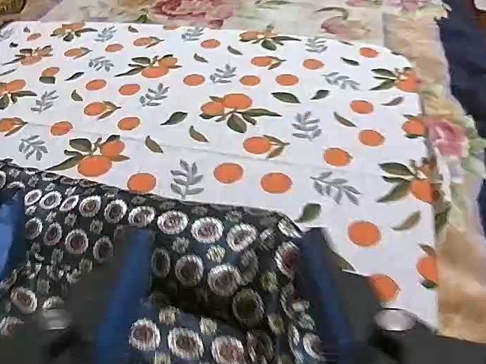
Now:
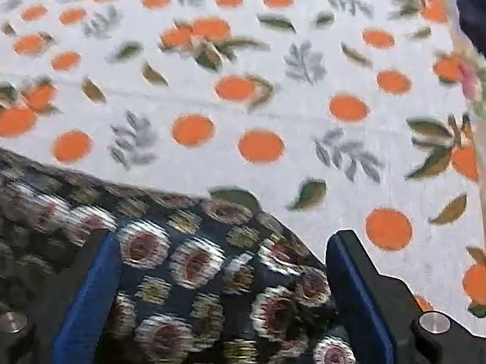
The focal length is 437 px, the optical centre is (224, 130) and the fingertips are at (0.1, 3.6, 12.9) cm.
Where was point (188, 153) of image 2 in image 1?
[225, 187]
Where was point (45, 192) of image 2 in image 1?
[135, 204]
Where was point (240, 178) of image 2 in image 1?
[262, 202]
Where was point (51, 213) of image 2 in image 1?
[143, 215]
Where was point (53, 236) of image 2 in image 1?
[144, 229]
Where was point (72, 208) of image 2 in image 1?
[157, 211]
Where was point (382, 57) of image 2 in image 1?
[363, 120]
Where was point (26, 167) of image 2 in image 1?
[118, 191]
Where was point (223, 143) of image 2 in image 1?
[250, 181]
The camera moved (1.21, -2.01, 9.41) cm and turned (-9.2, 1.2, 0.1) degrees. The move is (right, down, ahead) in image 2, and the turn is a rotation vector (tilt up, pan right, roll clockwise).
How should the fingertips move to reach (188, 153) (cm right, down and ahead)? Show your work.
Same point in image 1: (225, 187)
Lens distortion: small
Corrected for the turn = (225, 187) rotated by (9.2, -1.2, -0.1) degrees = (216, 117)
Disparity in y = 117 - 153 = -36 px
Pixels from centre = 117 - 130 = -13 px
Depth = (focal length * move down - pixels from centre * move ahead) / disparity = (437 * (-2.01) - (-13) * 9.41) / (-36) = (-878.37 - (-122.33)) / (-36) = -756.04 / (-36) = 21.0 cm
Right of the camera = (x - centre x) * depth / focal length = (188 - 224) * 21.0 / 437 = -1.7 cm
Down from the camera = (y - centre y) * depth / focal length = (153 - 130) * 21.0 / 437 = 1.1 cm
From the fingertips = (right, down, depth) - fingertips = (-1.7, 1.1, 21.0) - (0.1, 3.6, 12.9) = (-1.8, -2.5, 8.1) cm
Between the fingers? no
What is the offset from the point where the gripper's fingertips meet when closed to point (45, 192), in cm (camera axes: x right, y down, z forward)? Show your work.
Same point in image 1: (135, 204)
Lens distortion: too large to triangulate
Estimated depth ≈ 15.2 cm
Right of the camera ≈ -6.7 cm
Down from the camera ≈ 2.3 cm
From the fingertips = (right, down, depth) - fingertips = (-6.7, 2.3, 15.2) - (0.1, 3.6, 12.9) = (-6.8, -1.3, 2.3) cm
Between the fingers? no
